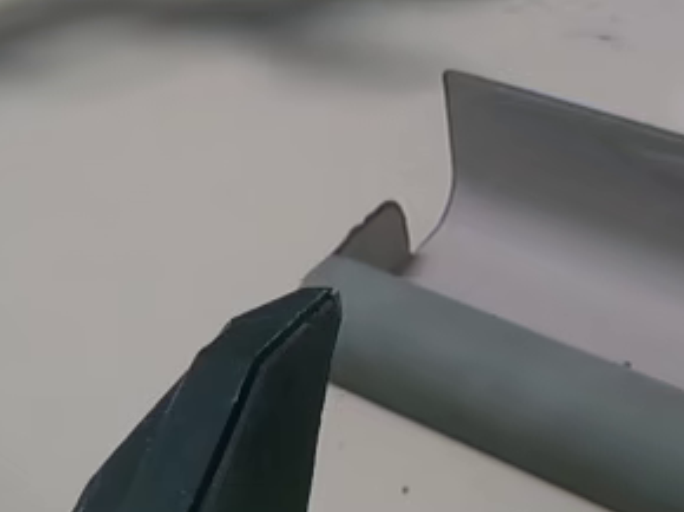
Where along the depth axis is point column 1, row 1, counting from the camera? 46.1 cm
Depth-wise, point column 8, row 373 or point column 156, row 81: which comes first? Point column 8, row 373
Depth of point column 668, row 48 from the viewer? 39.5 cm
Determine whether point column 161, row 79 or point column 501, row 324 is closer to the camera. Point column 501, row 324
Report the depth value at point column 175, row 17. 44.1 cm
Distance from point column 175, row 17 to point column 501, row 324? 27.3 cm
